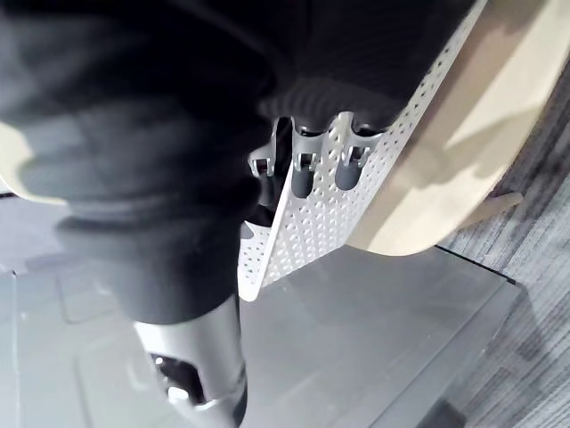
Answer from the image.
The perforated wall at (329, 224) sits 23.0 centimetres from the camera.
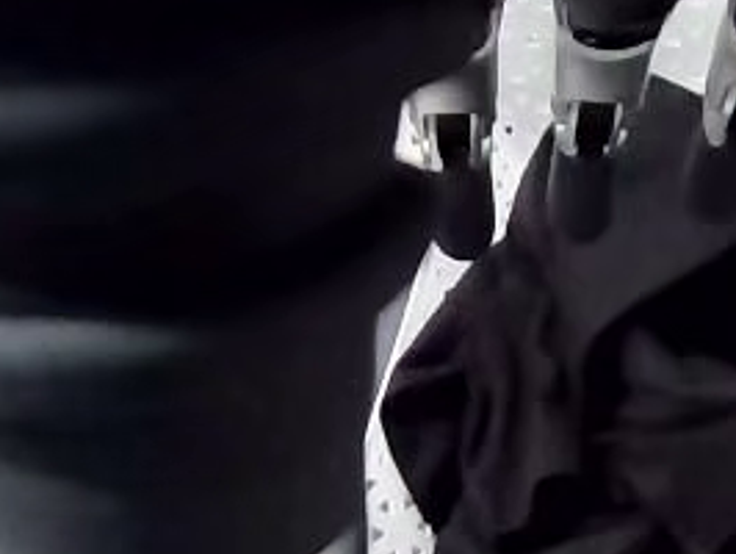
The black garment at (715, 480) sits 23.4 centimetres from the camera.
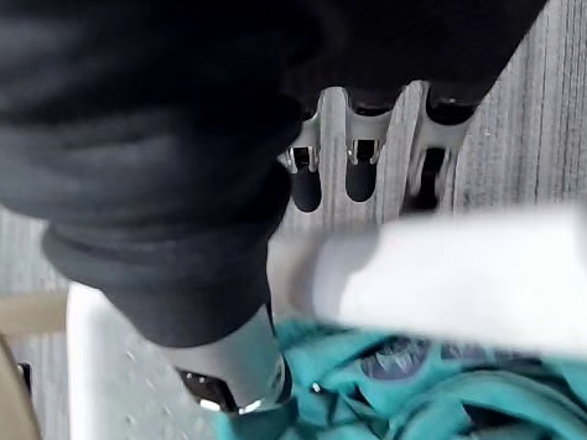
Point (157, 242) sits 6.1 centimetres from the camera.
